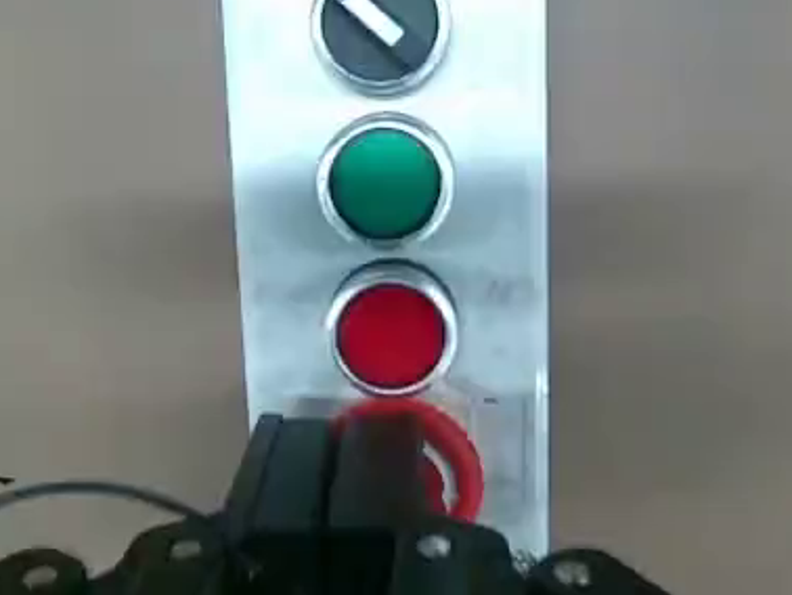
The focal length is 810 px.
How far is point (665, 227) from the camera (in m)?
0.25
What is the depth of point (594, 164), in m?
0.24
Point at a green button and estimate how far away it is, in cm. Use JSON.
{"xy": [386, 177], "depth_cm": 17.3}
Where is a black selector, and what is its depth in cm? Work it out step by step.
Pixel: (380, 21)
Edge pixels: (319, 25), (441, 25)
Apparent size = 441 − 319 = 122 px
True size ≈ 2.5 cm
Distance = focal length × true size ÷ apparent size = 810 × 2.5 ÷ 122 = 16.6 cm
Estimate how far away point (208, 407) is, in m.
0.26
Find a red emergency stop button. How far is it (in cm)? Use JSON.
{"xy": [392, 329], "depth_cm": 17.5}
